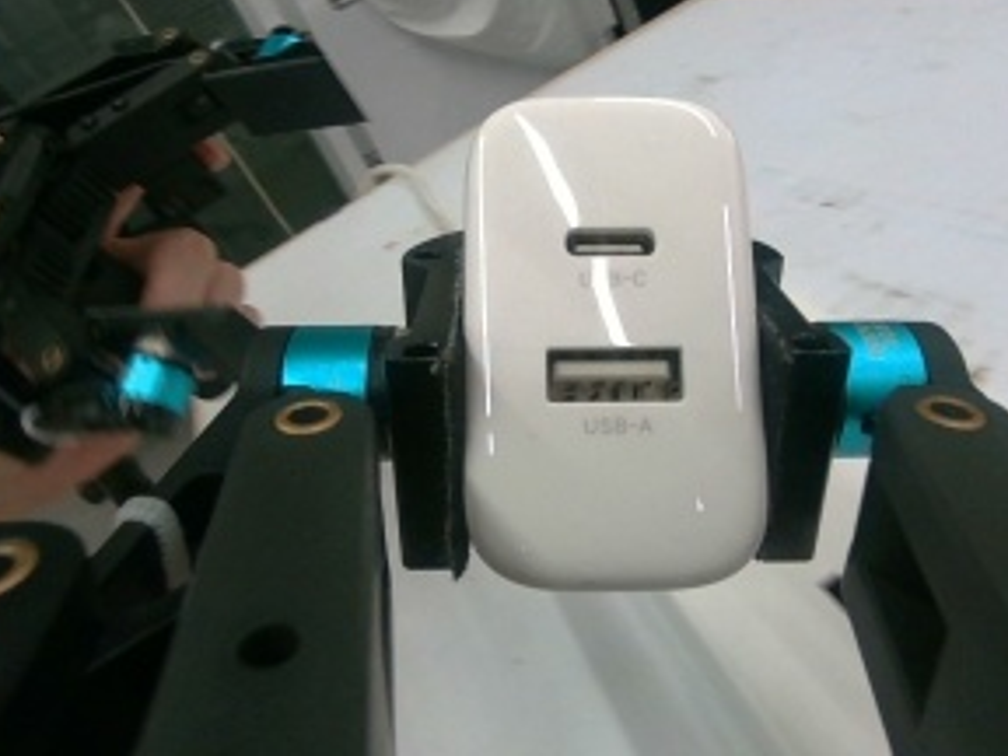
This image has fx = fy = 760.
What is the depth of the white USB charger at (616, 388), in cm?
9.5
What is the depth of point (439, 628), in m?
0.230
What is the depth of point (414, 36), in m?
1.717
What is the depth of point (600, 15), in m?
1.832
